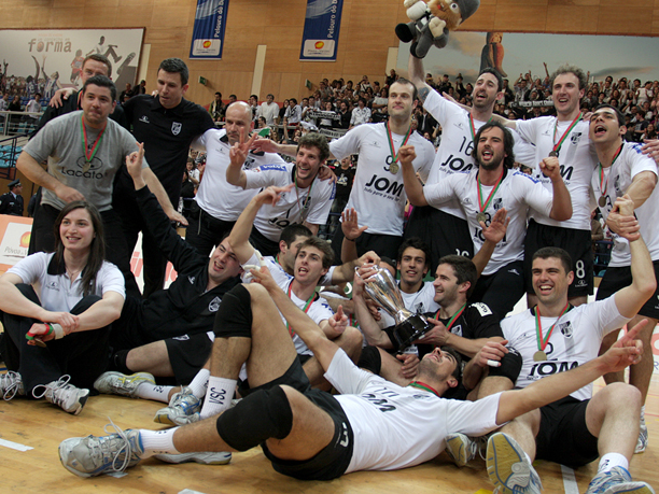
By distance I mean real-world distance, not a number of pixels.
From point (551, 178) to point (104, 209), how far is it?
359 centimetres

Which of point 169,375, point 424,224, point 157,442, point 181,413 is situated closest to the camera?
point 157,442

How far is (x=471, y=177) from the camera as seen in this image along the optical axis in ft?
14.9

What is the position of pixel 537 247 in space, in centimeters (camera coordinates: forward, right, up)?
(432, 169, 0)

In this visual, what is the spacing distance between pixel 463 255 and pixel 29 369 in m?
3.30

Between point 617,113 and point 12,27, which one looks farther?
point 12,27

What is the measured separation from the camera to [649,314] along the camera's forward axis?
3889 mm

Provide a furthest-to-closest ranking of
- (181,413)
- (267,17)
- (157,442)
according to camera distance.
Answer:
(267,17)
(181,413)
(157,442)

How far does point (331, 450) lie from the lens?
7.78ft

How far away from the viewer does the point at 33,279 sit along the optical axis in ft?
11.5

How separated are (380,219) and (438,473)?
2.48 m

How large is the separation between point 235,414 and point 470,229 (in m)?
3.06

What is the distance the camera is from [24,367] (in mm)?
3205

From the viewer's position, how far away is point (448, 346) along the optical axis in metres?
3.73

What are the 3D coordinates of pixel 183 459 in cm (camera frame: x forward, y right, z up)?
(255, -70, -101)

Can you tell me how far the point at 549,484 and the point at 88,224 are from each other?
3.27 meters

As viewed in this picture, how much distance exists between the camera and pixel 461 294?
13.1ft

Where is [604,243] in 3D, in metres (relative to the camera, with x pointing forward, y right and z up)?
(9.24, 4.77, 0.06)

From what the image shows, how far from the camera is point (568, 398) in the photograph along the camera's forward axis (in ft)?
10.8

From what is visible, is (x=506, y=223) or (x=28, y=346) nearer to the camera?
(x=28, y=346)

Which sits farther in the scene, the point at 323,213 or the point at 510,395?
the point at 323,213

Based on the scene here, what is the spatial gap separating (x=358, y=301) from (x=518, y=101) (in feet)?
42.7

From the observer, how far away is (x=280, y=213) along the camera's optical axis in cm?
501
